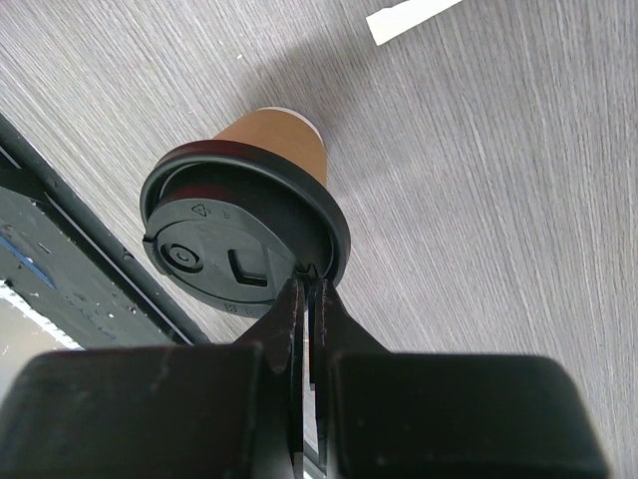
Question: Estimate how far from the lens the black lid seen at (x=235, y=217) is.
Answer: 13.3 centimeters from the camera.

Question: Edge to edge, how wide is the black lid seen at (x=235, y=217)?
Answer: It measures about 8.4 centimeters.

